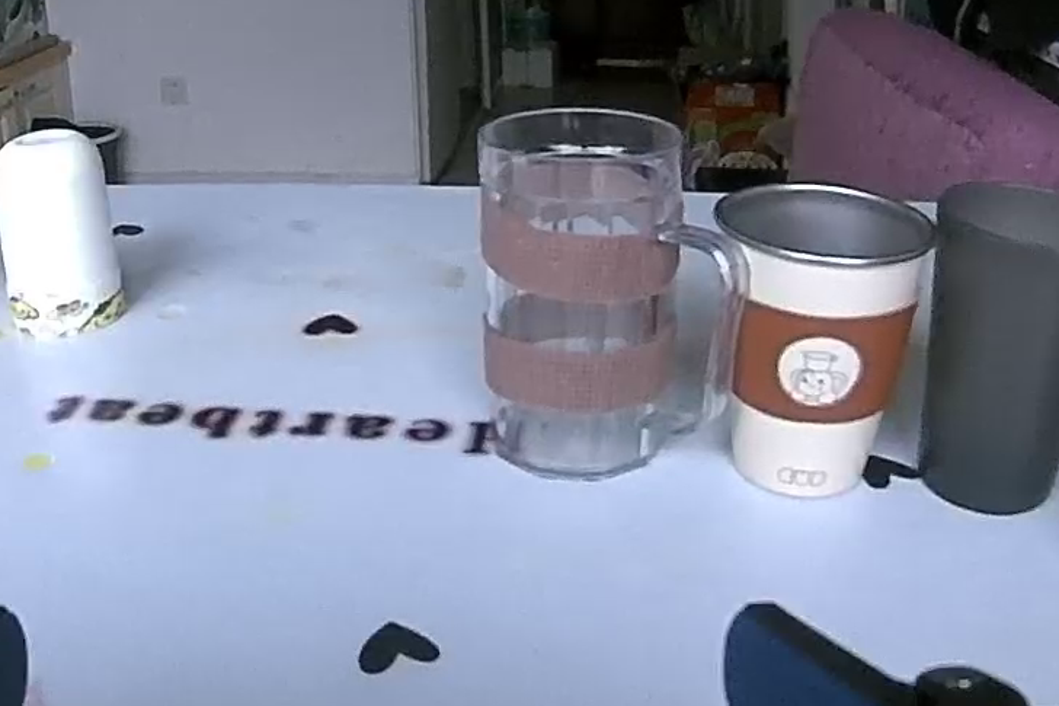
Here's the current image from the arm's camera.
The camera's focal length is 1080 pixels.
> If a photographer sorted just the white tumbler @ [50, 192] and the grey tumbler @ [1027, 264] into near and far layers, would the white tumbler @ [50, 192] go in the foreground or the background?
The background.
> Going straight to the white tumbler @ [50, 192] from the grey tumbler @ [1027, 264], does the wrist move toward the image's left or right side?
Left.
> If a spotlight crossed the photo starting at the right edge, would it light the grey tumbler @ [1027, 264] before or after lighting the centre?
Before.
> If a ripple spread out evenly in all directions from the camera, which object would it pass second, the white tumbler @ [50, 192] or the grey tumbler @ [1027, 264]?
The white tumbler.
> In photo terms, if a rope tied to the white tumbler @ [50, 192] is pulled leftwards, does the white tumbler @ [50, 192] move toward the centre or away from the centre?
Away from the centre.
